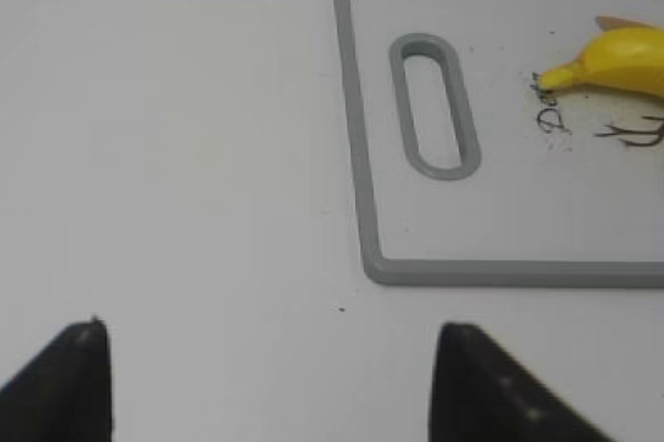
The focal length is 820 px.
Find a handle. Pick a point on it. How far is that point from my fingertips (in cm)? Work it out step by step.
Where the fingertips would meet: at (271, 389), depth ≈ 12.0 cm
Handle: at (427, 45), depth ≈ 48.8 cm
Ahead = object depth - fingertip depth = 48.8 - 12.0 = 36.8 cm
Right of the fingertips ≈ 10.0 cm
Down from the fingertips ≈ -10.5 cm
Straight-line distance = √(ahead² + right² + down²) = √(36.8² + 10.0² + (-10.5)²) = 39.6 cm
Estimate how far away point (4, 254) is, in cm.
39.6
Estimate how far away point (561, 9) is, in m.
0.512
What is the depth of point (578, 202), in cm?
41.6
